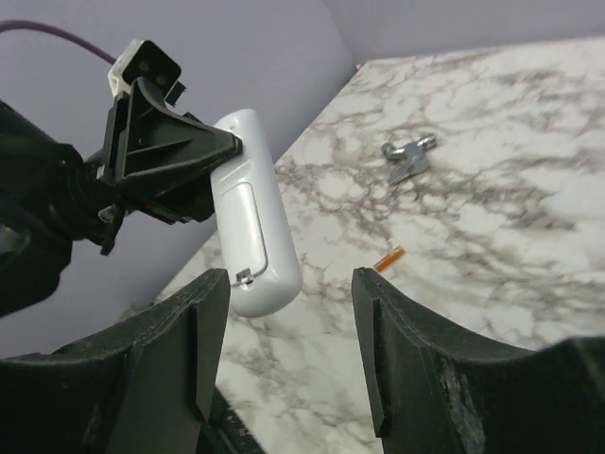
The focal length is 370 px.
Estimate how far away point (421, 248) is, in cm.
46.3
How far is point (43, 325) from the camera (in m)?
0.630
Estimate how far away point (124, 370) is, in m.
0.065
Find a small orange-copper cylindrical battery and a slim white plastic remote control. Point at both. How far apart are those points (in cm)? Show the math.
Small orange-copper cylindrical battery: pixel (398, 251), depth ≈ 46.9 cm
Slim white plastic remote control: pixel (259, 254), depth ≈ 19.6 cm
Gap across the image ≈ 14.3 cm
Depth gap = 46.9 - 19.6 = 27.3 cm
Total distance = √(gap across the image² + depth gap²) = √(14.3² + 27.3²) = 30.8 cm
